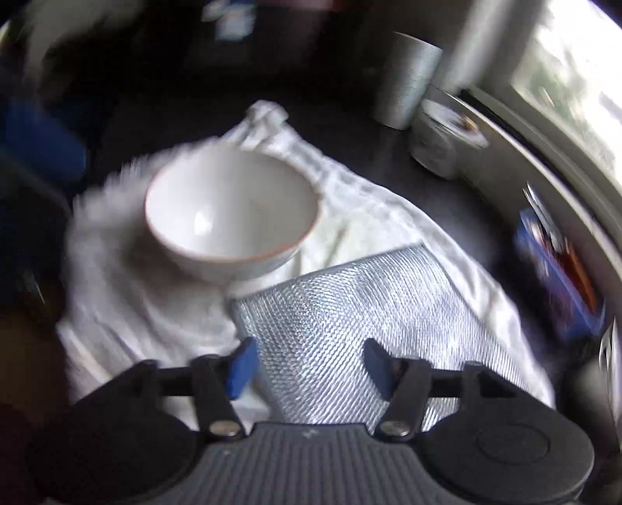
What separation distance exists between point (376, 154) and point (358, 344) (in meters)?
0.295

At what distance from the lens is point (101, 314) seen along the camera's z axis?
173 mm

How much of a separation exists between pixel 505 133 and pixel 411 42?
0.214 meters

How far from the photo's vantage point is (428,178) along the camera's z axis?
1.241ft

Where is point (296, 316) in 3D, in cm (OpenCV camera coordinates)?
(-1.0, 3.0, 20.5)

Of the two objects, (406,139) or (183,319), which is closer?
(183,319)

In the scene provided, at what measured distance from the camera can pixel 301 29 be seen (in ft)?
1.228

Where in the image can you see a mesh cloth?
(350,310)

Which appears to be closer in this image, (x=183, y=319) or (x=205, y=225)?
(x=183, y=319)

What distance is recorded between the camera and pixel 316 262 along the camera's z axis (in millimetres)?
239

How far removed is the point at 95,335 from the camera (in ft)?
0.533

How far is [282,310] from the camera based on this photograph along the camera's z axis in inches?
8.14

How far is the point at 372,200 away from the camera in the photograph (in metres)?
0.310

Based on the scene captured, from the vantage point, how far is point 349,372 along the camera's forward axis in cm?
18.5

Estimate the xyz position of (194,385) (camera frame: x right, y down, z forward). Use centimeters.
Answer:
(-3.3, 3.2, 7.4)

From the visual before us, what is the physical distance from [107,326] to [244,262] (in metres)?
0.118

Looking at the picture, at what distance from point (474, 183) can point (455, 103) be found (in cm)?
14.8
